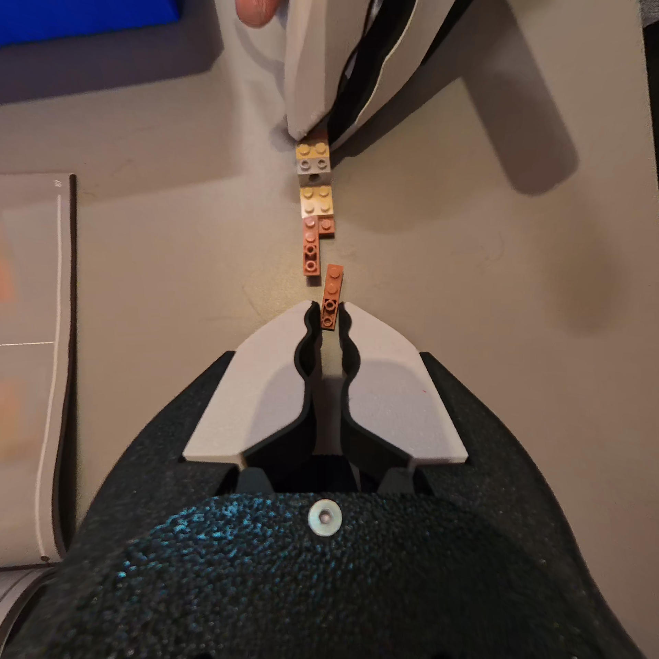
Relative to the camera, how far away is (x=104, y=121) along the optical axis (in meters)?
0.146

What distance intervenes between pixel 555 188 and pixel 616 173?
1.52 inches

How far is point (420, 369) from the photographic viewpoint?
0.087 metres

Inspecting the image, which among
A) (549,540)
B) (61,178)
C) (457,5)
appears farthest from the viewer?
(61,178)

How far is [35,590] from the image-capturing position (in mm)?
113

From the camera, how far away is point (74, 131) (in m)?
0.145

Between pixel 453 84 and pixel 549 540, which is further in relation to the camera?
pixel 453 84

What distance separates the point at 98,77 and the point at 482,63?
0.699 ft

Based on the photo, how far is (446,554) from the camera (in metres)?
0.045

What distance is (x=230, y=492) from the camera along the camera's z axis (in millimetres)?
60

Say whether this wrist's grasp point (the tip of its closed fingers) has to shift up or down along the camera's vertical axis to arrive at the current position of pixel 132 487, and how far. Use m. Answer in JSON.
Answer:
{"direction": "down", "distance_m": 0.044}

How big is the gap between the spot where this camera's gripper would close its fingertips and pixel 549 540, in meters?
0.112

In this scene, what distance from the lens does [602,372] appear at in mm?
151

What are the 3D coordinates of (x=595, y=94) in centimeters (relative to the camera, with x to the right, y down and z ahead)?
(15.6, -13.7, 16.2)

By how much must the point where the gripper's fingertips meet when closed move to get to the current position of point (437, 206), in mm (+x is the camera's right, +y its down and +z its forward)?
(60, -57, 11)

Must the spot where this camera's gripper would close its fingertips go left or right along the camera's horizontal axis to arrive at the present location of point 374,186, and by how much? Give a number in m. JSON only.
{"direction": "right", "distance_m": 0.025}

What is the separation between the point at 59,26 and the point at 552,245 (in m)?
0.284

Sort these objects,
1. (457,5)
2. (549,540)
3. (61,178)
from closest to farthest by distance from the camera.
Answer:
(549,540) → (457,5) → (61,178)

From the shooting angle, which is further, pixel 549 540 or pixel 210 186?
pixel 210 186

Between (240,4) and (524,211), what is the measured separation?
0.164 meters

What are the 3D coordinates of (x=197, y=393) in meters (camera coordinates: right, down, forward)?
(-0.037, 0.018, 0.078)

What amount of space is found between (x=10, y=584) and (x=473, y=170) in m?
0.288

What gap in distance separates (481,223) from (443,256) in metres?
0.029

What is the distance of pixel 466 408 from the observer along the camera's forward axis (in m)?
0.074

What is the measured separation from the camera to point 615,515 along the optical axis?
14.6 centimetres

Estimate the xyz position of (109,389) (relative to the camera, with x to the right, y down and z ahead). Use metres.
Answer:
(-0.109, 0.030, 0.137)

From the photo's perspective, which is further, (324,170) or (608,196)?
(608,196)
